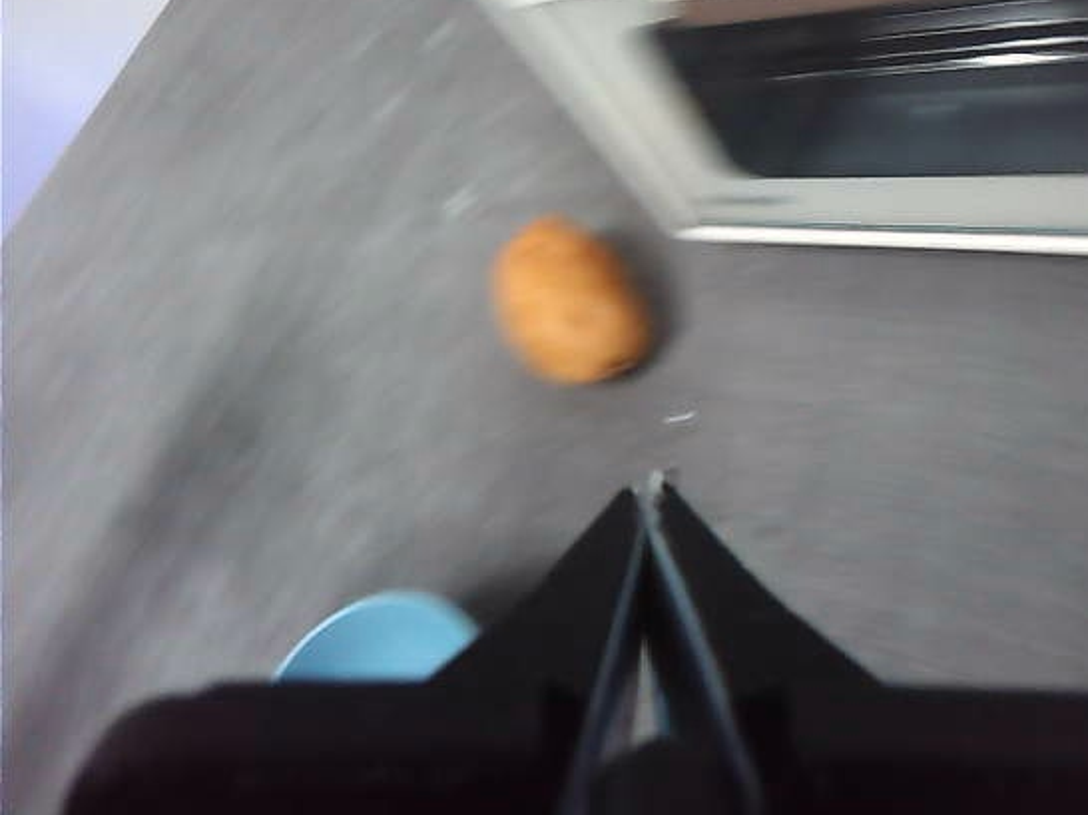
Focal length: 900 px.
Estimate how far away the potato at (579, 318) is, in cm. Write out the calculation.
Physical size ≈ 8.4 cm
Edge pixels: (510, 240), (626, 371)
Size in pixels = √((626 − 510)² + (371 − 240)²) = 175 px
Depth = focal length × physical size / size in pixels = 900 × 8.4 / 175 = 43.2 cm
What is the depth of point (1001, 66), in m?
0.275
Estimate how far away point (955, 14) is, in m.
0.260
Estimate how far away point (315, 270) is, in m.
0.573
